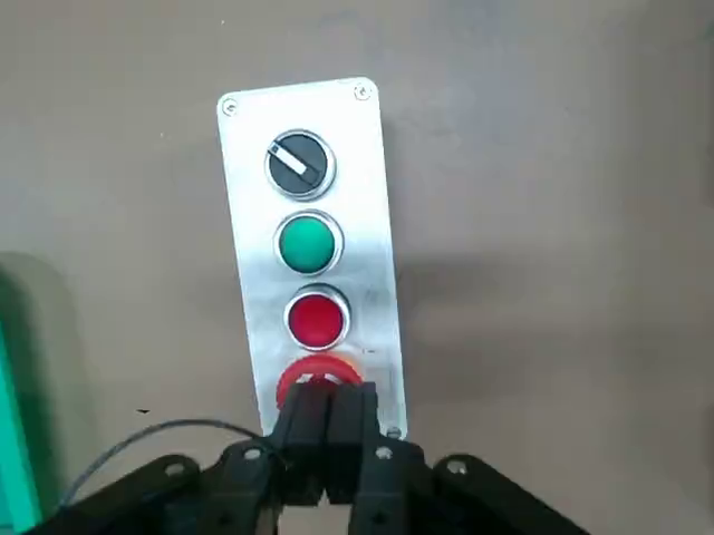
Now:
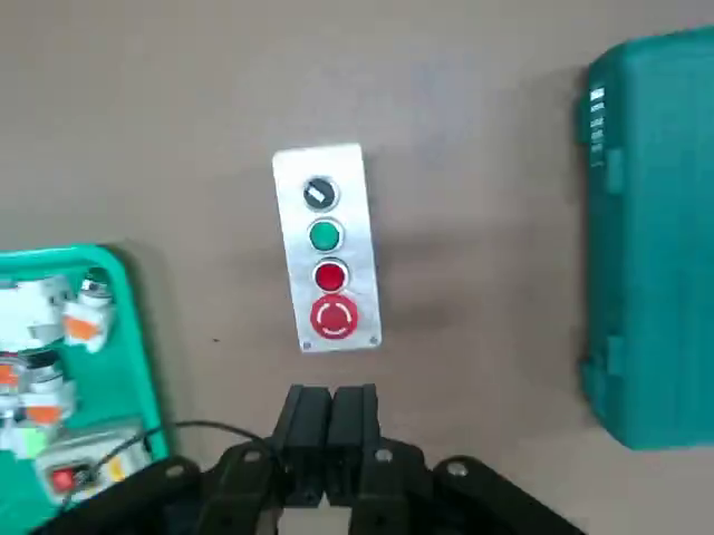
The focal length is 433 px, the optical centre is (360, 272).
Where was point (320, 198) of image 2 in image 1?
[300, 174]
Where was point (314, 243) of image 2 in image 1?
[287, 258]
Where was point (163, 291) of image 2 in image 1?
[63, 335]
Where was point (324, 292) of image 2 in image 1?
[304, 349]
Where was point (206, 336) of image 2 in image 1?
[128, 407]
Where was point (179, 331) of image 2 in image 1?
[86, 399]
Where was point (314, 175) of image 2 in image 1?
[289, 130]
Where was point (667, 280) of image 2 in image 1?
out of view
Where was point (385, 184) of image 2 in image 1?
[414, 171]
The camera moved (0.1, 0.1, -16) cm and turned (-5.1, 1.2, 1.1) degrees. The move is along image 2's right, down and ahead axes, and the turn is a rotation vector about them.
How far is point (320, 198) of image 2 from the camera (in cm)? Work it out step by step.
Match in image 1: (300, 174)
Lens distortion: small
Corrected for the turn = (300, 174) rotated by (5.1, -1.2, -1.1) degrees = (287, 133)
Disparity in y = 133 - 198 = -65 px
Pixels from centre = 133 - 272 = -139 px
Depth = (focal length * move down - pixels from centre * move ahead) / disparity = (433 * 0.1 - (-139) * (-16)) / (-65) = (43.3 - 2224) / (-65) = -2180.7 / (-65) = 33.5 cm
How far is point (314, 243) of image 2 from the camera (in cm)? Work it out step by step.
Match in image 1: (287, 258)
Lens distortion: small
Corrected for the turn = (287, 258) rotated by (5.1, -1.2, -1.1) degrees = (276, 221)
Disparity in x = 276 - 314 = -38 px
Pixels from centre = 276 - 360 = -84 px
Depth = (focal length * move right - pixels from centre * move ahead) / disparity = (433 * 0.1 - (-84) * (-16)) / (-38) = (43.3 - 1344) / (-38) = -1300.7 / (-38) = 34.2 cm
